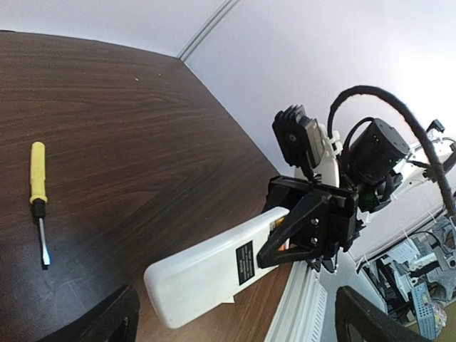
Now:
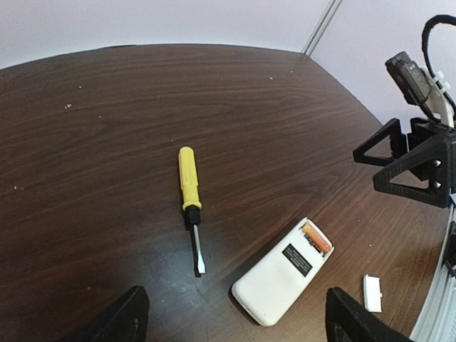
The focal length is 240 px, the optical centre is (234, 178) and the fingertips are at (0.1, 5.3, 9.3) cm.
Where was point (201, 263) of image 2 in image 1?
[47, 256]
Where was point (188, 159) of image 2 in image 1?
[38, 155]
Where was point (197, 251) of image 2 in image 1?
[42, 244]
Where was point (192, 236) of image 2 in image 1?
[38, 229]
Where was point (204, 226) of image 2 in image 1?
[49, 220]
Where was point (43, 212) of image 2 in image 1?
out of view
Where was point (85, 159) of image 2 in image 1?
out of view
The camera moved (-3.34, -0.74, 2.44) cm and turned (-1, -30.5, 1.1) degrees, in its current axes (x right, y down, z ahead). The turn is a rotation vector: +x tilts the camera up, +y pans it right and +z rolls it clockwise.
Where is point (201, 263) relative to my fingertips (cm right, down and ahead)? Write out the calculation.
Match in image 1: (47, 256)
Lens distortion: too large to triangulate
Depth by eye ≈ 20.8 cm
Right of the camera ≈ -2.9 cm
Down from the camera ≈ 7.8 cm
From the fingertips = (right, down, depth) − fingertips = (-2.9, 7.8, 20.8) − (0.1, 5.3, 9.3) = (-3.0, 2.5, 11.5) cm
Would the fingertips close on that exact spot? no
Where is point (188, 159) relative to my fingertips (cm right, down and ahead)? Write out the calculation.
Match in image 1: (38, 155)
Lens distortion: too large to triangulate
Depth by eye ≈ 26.7 cm
Right of the camera = (x − centre x) × depth ÷ focal length = (188 − 234) × 26.7 ÷ 240 = -5.1 cm
Down from the camera = (y − centre y) × depth ÷ focal length = (159 − 178) × 26.7 ÷ 240 = -2.1 cm
From the fingertips = (right, down, depth) − fingertips = (-5.1, -2.1, 26.7) − (0.1, 5.3, 9.3) = (-5.2, -7.4, 17.4) cm
Would the fingertips close on that exact spot? no
